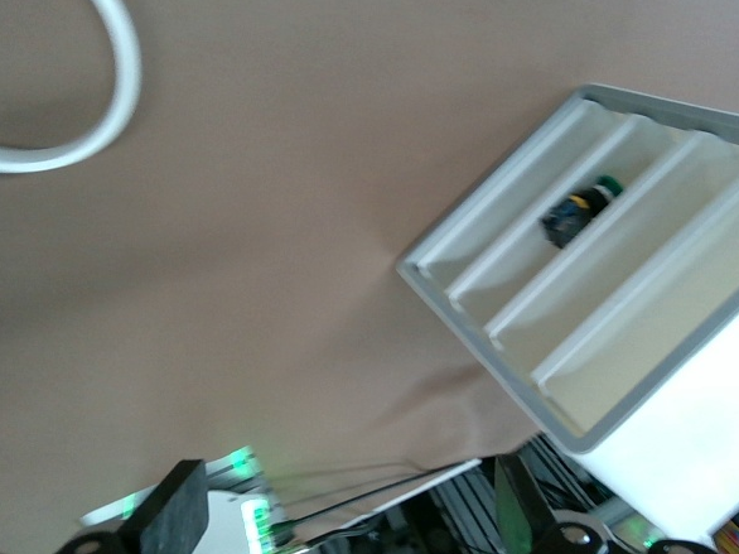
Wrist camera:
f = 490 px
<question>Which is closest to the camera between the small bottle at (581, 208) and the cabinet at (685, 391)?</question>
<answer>The cabinet</answer>
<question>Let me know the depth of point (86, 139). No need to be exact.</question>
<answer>371 mm</answer>
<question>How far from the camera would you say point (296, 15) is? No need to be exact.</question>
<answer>385 mm</answer>
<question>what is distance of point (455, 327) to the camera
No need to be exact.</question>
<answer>450 mm</answer>
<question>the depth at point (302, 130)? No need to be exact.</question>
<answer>432 mm</answer>
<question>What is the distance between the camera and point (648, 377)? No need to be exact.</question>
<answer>324 mm</answer>
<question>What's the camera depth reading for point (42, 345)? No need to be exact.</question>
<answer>446 mm</answer>
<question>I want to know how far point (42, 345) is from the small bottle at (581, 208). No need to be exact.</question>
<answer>508 mm</answer>
